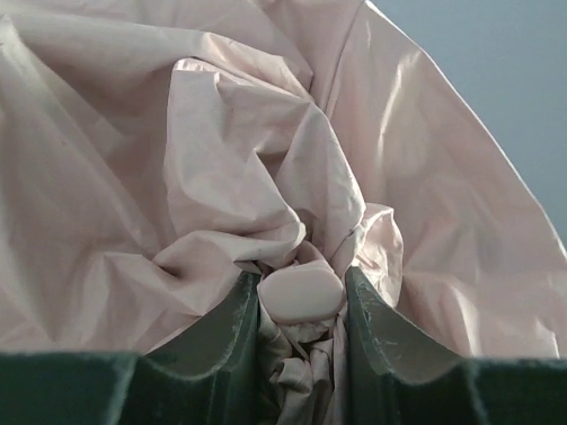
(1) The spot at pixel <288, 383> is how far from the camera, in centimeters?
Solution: 10.5 cm from the camera.
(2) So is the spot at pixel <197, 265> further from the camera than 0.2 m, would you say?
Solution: no
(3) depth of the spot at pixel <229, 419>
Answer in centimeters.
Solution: 6.5 cm.
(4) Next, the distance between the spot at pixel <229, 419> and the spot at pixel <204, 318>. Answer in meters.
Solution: The distance is about 0.035 m.
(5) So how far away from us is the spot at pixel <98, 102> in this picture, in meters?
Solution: It's about 0.183 m away.
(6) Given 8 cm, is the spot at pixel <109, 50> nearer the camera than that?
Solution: no
